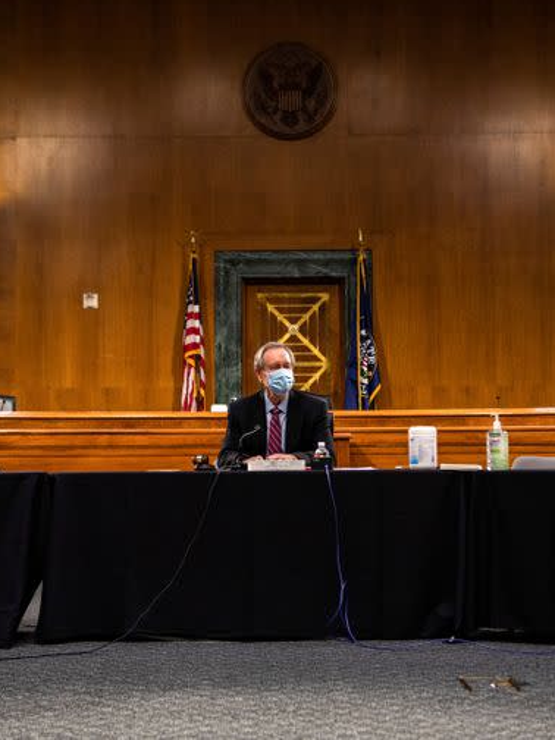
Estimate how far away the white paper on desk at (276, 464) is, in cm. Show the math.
Endpoints: (245, 464), (306, 464)
Actual span ≈ 24.6 cm
Span in pixels = 306 - 245 = 61 px
Focal length ≈ 1070 px
Depth = focal length × actual span / span in pixels = 1070 × 24.6 / 61 = 431.5 cm
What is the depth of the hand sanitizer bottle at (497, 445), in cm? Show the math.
Endpoints: (497, 414), (497, 470)
Actual span ≈ 23.6 cm
Span in pixels = 470 - 414 = 56 px
Depth = focal length × actual span / span in pixels = 1070 × 23.6 / 56 = 450.9 cm
